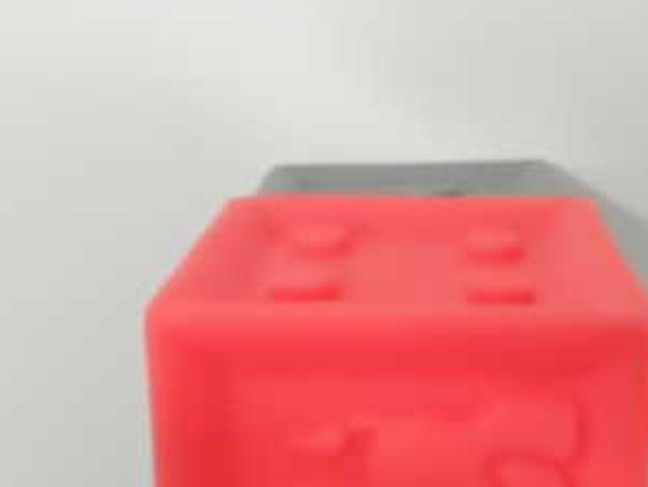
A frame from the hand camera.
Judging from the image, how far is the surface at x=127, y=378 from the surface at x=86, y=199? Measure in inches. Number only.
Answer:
1.5
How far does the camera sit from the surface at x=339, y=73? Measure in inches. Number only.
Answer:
8.4
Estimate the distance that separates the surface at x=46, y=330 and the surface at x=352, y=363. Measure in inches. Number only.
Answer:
5.1
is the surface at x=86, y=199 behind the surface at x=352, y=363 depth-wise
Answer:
Yes
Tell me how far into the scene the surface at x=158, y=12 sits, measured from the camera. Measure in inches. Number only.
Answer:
8.4
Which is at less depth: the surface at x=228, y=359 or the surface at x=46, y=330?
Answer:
surface at x=228, y=359
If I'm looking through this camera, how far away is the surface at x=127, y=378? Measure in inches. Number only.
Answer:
9.1
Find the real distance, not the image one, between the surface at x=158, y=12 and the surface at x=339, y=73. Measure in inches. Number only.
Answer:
1.4
